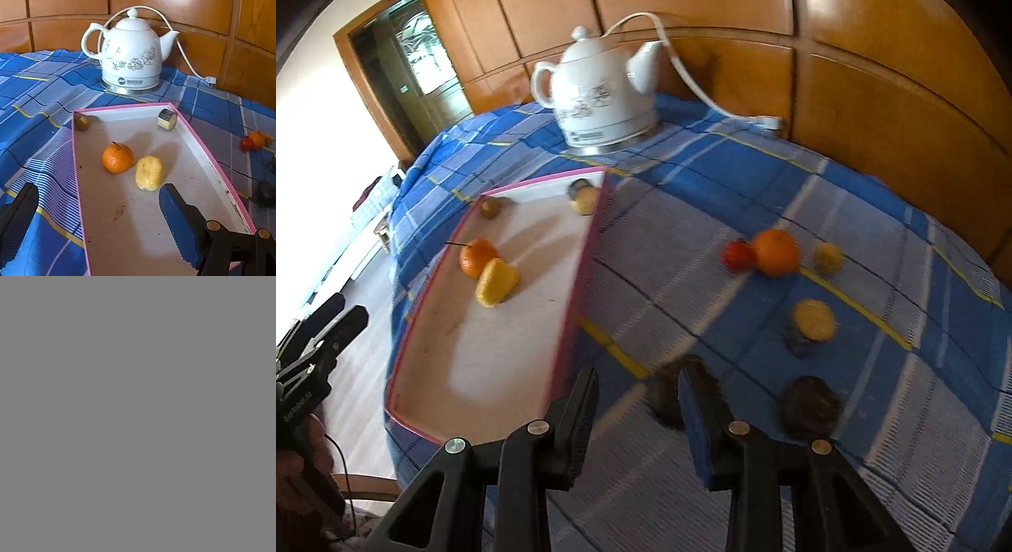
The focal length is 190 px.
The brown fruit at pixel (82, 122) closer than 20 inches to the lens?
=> yes
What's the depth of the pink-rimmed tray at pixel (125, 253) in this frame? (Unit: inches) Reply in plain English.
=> Somewhere near 7.1 inches.
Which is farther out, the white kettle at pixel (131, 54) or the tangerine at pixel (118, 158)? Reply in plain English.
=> The white kettle lies farther out.
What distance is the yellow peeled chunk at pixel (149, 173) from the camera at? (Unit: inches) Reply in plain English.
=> Maybe 9.4 inches.
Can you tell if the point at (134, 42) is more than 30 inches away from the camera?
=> no
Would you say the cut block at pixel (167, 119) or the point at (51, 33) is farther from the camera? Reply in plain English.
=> The point at (51, 33) is further away.
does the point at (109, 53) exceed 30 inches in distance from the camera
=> no
